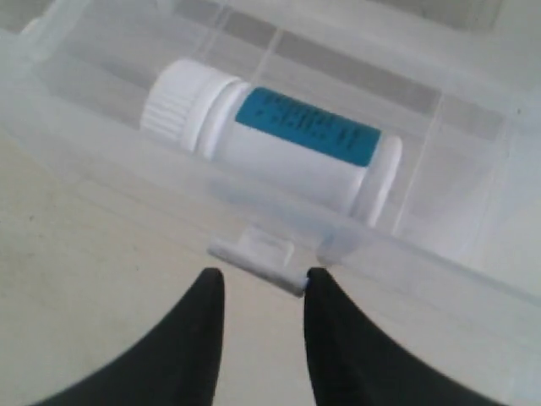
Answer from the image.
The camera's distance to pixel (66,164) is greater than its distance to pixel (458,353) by 0.06 m.
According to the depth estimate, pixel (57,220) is 0.30 m from the camera.
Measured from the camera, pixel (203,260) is 0.29 m away.
